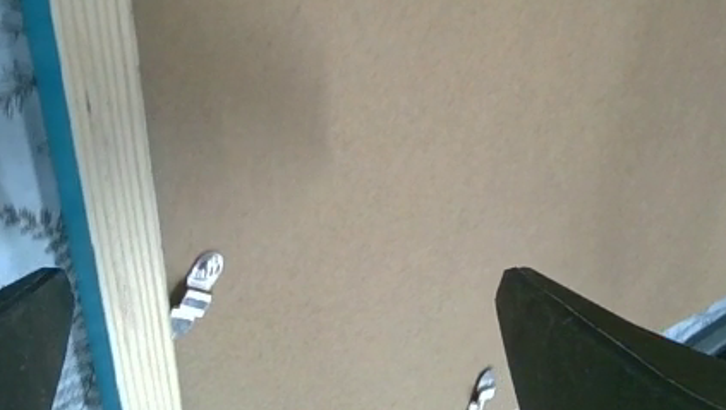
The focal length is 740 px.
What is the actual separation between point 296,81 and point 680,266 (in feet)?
0.897

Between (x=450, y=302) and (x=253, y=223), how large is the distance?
0.100 m

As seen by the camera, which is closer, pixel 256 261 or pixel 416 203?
pixel 256 261

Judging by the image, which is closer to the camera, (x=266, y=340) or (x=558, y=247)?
(x=266, y=340)

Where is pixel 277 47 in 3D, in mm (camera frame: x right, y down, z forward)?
(-20, -36, 166)

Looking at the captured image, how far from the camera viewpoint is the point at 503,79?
22.1 centimetres

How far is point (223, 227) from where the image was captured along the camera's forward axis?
18.0 cm

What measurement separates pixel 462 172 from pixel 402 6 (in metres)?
0.064

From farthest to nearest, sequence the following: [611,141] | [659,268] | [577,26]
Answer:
[659,268] → [611,141] → [577,26]

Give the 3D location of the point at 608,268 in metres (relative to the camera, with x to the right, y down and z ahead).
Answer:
(0.104, 0.027, 0.327)

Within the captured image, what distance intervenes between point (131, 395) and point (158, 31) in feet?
0.304

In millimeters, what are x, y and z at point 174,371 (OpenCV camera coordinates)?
(-49, 43, 189)

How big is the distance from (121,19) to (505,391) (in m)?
0.248

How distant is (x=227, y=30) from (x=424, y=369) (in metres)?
0.161

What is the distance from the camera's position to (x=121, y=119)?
0.480ft

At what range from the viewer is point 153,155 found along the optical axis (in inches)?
6.18

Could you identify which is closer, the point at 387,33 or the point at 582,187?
the point at 387,33

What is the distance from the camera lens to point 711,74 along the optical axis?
303 millimetres

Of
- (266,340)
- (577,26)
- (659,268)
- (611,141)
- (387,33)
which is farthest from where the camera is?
(659,268)

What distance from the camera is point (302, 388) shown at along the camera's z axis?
233mm

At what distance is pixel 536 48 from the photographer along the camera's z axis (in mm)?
225

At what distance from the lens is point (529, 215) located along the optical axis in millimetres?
266

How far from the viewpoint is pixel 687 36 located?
27.9 cm
